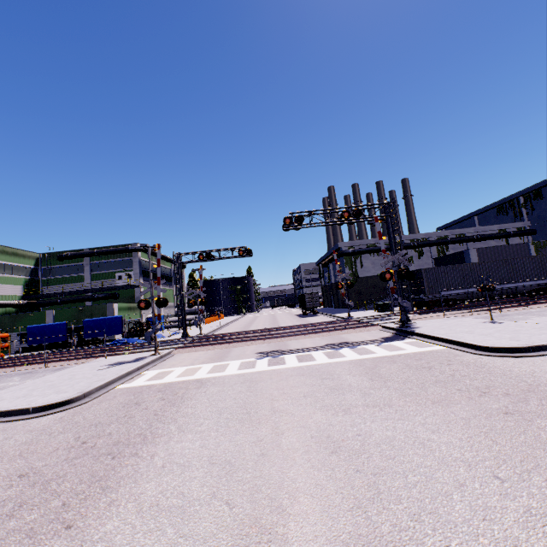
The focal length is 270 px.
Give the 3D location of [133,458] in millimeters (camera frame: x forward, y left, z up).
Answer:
(5660, 2892, -3829)

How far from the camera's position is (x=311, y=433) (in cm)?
583

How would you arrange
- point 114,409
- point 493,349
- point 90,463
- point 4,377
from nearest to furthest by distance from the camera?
point 90,463, point 114,409, point 493,349, point 4,377

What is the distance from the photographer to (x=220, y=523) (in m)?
3.69

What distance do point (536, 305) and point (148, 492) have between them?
2750 centimetres

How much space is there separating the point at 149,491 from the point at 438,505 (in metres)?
4.38

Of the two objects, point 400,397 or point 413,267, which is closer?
point 400,397

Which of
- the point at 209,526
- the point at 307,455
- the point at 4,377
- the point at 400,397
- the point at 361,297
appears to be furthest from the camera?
the point at 361,297

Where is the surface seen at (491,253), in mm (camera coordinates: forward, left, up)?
(35625, -28444, 2616)

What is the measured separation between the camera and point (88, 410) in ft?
29.9

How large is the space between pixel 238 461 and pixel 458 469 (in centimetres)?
363

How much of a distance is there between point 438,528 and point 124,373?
45.1 feet

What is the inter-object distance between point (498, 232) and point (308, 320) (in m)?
35.3

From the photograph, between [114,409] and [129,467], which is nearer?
[129,467]

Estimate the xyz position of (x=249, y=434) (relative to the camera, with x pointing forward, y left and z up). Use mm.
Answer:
(6121, 545, -3606)

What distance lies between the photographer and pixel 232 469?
16.0 feet

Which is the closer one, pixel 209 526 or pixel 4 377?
pixel 209 526

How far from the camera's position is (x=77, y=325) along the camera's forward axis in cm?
3653

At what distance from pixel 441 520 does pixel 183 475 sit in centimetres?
400

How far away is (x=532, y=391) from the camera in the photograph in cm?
668

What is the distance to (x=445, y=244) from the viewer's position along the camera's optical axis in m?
42.7

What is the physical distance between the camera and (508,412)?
18.9 feet

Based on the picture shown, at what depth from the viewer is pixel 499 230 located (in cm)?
4412
